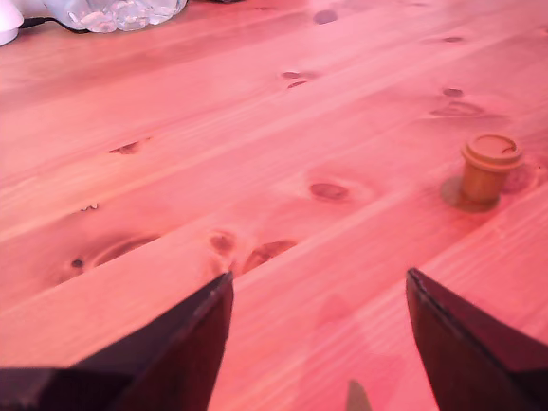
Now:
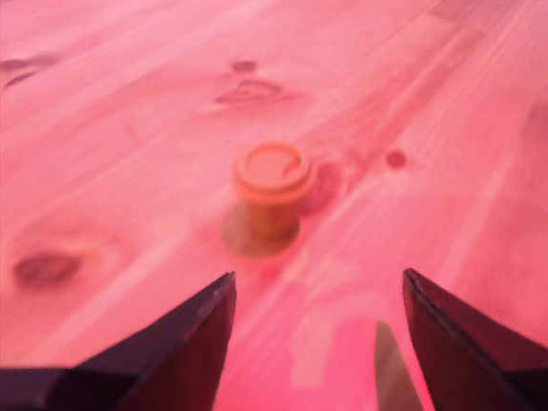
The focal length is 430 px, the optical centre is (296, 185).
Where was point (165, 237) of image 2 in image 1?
[401, 188]
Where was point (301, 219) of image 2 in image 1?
[501, 195]
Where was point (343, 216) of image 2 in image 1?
[534, 199]
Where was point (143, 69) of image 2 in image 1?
[377, 87]
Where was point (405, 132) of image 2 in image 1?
out of view
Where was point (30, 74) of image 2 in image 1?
[303, 82]
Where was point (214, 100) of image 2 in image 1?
[430, 112]
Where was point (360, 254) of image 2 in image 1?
[547, 223]
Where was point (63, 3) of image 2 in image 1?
[316, 39]
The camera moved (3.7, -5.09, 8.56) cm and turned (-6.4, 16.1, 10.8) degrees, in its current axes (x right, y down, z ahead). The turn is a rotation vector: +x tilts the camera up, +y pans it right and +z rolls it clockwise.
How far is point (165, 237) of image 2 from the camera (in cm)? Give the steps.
Same point in image 1: (401, 188)
Lens distortion: small
Without the rotation = (401, 188) rotated by (6.4, -16.1, -10.8) degrees = (273, 132)
Disparity in x = 273 - 165 = 108 px
Pixels from centre = 273 - 296 = -23 px
Depth = (focal length × move right - pixels from centre × move ahead) / disparity = (430 × 3.7 - (-23) × 8.56) / 108 = (1591 - (-196.88)) / 108 = 1787.88 / 108 = 16.6 cm
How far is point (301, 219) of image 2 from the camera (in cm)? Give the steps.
Same point in image 1: (501, 195)
Lens distortion: small
Without the rotation = (501, 195) rotated by (6.4, -16.1, -10.8) degrees = (363, 123)
Disparity in y = 123 - 219 = -96 px
Pixels from centre = 123 - 185 = -62 px
Depth = (focal length × move down - pixels from centre × move ahead) / disparity = (430 × (-5.09) - (-62) × 8.56) / (-96) = (-2188.7 - (-530.72)) / (-96) = -1657.98 / (-96) = 17.3 cm
